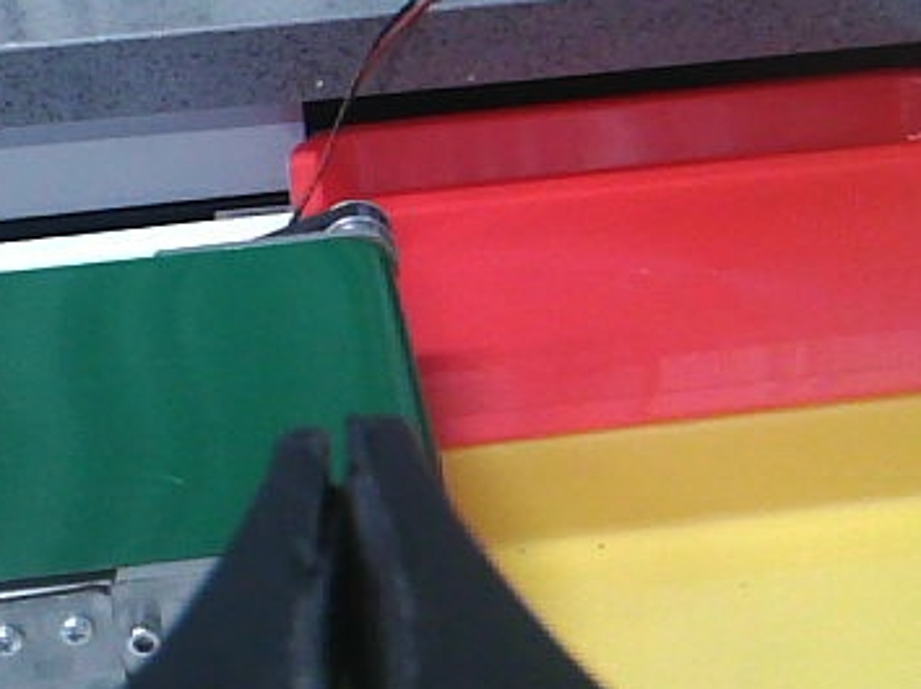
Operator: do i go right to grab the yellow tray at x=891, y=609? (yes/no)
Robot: yes
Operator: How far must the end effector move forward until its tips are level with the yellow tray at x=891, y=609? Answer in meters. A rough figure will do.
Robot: around 0.19 meters
